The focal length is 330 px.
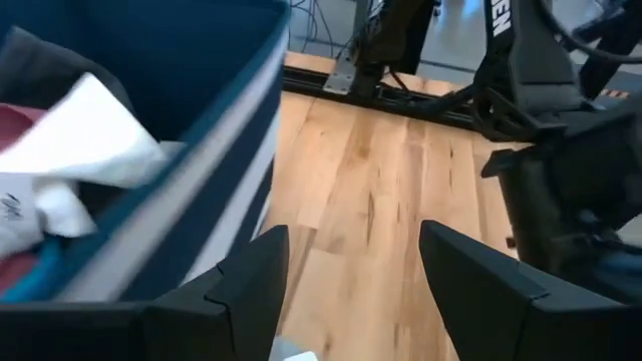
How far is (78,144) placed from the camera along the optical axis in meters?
0.22

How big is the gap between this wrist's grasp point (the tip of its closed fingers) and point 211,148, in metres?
0.11

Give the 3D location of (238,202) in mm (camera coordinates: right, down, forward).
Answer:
(-75, 16, 285)

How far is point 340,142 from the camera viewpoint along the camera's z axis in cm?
58.5

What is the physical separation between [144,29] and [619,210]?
459mm

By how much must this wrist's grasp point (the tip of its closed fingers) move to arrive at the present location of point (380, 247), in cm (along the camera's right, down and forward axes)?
(6.6, 6.6, 32.7)

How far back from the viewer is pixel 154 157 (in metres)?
0.25

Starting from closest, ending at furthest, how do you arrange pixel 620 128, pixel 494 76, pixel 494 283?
1. pixel 494 283
2. pixel 620 128
3. pixel 494 76

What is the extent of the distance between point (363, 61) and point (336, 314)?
0.45 meters

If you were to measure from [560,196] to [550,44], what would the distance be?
130 millimetres

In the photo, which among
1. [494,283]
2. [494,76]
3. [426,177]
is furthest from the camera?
[426,177]

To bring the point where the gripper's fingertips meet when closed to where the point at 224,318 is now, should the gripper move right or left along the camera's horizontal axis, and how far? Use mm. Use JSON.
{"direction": "left", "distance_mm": 29}

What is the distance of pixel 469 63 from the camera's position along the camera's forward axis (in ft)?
7.74

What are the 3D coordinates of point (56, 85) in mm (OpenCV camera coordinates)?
(-244, -90, 294)

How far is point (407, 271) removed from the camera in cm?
41.5

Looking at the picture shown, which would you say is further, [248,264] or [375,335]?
[375,335]

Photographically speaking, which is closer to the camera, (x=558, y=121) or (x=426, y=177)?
(x=558, y=121)

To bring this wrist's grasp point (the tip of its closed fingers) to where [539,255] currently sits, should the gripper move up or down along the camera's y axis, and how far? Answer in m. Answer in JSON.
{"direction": "down", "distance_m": 0.035}

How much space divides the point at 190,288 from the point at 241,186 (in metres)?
0.22

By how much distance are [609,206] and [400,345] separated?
23.8 centimetres

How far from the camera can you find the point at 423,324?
14.50 inches

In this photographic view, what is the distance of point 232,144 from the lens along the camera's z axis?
22.1 cm

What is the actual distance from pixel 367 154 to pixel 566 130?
35.0 centimetres

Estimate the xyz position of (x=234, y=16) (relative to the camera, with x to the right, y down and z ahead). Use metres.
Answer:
(-0.091, -0.170, 0.328)

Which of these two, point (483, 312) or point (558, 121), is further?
point (558, 121)

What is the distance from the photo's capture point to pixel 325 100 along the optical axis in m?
0.68

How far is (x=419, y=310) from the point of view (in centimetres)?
37.9
